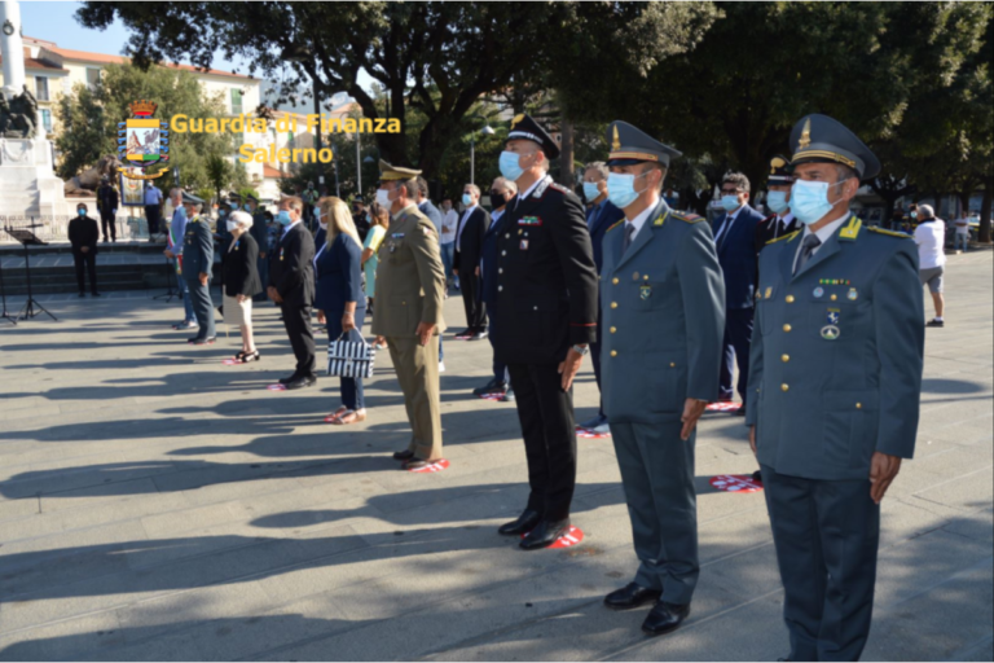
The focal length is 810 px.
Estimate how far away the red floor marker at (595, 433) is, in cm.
688.3
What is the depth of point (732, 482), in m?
5.613
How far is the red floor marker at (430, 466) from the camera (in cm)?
604.3
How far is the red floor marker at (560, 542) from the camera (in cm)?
467.6
